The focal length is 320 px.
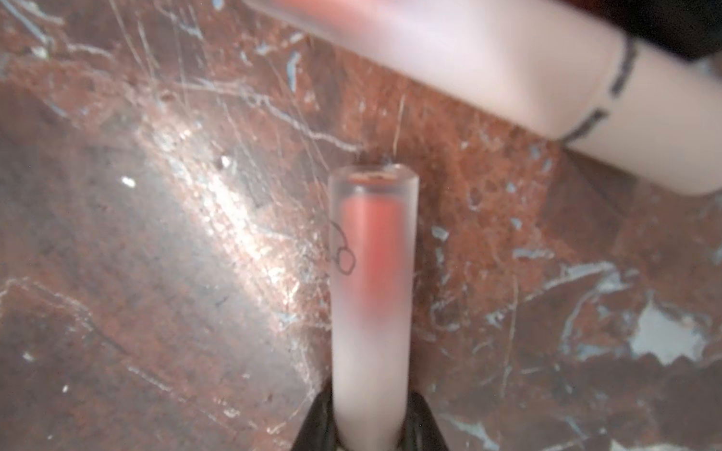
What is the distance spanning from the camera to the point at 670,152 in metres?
0.055

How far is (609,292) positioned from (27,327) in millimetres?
163

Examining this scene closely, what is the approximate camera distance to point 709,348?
0.278ft

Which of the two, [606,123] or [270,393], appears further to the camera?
[270,393]

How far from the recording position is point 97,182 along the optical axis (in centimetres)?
8.2

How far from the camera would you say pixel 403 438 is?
0.269ft

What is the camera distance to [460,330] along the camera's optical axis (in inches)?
3.45

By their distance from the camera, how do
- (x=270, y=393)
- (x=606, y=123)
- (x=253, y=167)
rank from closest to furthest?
(x=606, y=123)
(x=253, y=167)
(x=270, y=393)

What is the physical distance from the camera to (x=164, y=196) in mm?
82

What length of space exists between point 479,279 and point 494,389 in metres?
0.034

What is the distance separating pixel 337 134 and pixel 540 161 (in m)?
0.046

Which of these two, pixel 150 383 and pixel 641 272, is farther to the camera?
pixel 150 383

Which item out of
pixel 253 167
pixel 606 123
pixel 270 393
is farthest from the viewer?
pixel 270 393

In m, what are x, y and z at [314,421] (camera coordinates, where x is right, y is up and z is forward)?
(-0.011, -0.045, 0.081)

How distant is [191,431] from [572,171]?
0.427ft

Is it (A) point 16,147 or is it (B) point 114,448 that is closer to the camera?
(A) point 16,147

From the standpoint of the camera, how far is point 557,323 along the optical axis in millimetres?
85

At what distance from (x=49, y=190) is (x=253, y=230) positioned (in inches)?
2.07

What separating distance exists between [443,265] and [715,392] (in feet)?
0.278

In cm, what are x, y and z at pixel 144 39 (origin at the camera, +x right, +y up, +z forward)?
(-4.7, 3.8, 7.1)

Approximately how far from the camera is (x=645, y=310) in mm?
82

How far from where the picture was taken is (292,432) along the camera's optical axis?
0.103 m

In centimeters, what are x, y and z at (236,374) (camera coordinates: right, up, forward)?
(-3.7, -4.1, 9.8)
